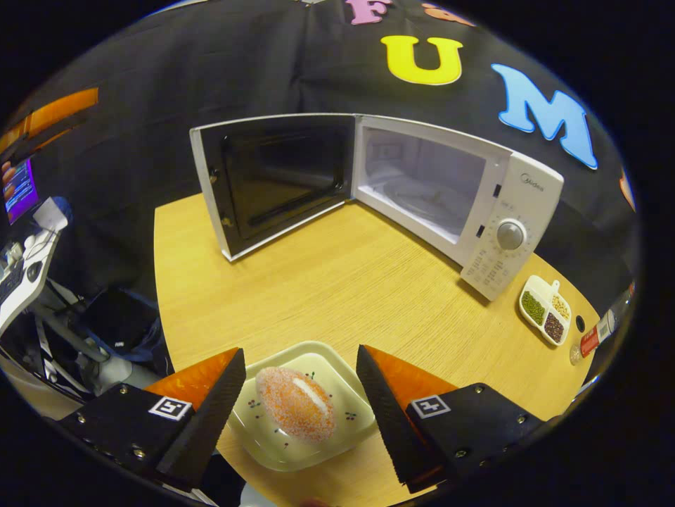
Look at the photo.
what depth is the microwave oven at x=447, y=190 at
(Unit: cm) 49.8 centimeters.
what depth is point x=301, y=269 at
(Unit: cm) 35.2 centimeters.
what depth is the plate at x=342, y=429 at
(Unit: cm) 16.5 centimeters.
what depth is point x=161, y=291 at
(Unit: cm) 28.5 centimeters.
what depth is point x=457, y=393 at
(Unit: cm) 7.2 centimeters.
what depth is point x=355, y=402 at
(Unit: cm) 19.2 centimeters.
